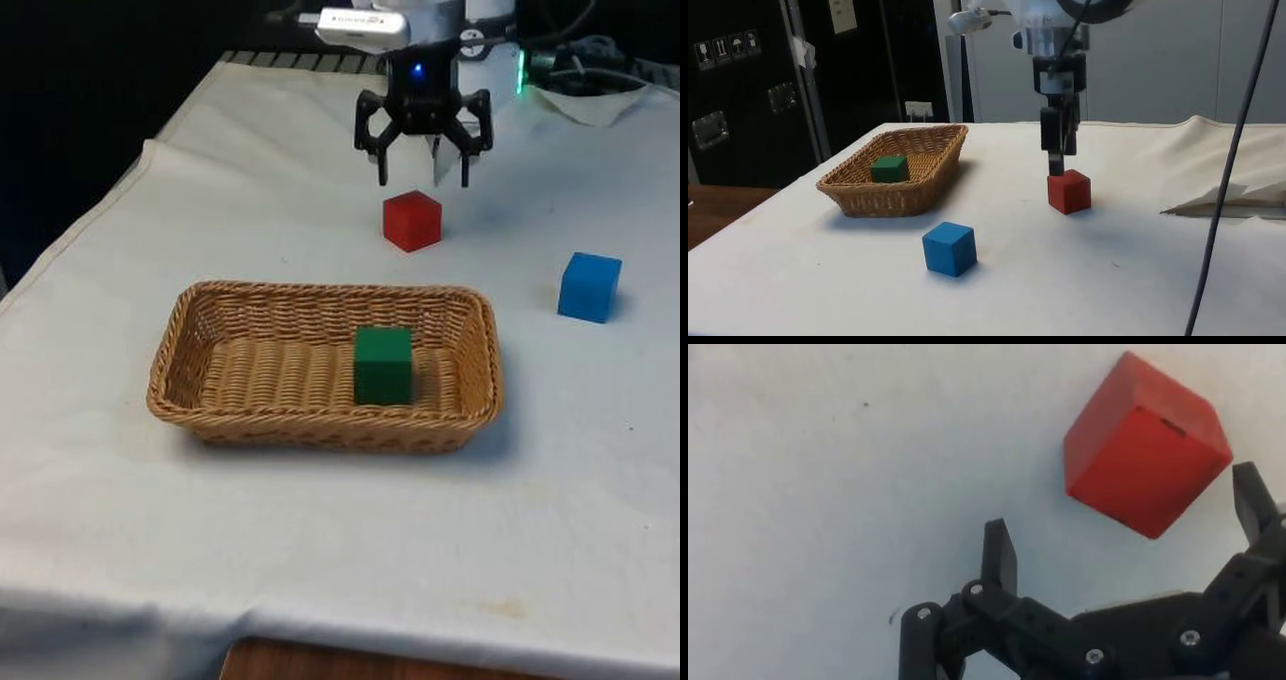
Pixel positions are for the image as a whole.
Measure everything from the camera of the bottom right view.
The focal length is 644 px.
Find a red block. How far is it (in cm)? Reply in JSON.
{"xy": [1148, 444], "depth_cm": 25.2}
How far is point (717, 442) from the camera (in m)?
0.317
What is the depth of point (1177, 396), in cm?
27.3
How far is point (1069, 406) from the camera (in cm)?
29.8
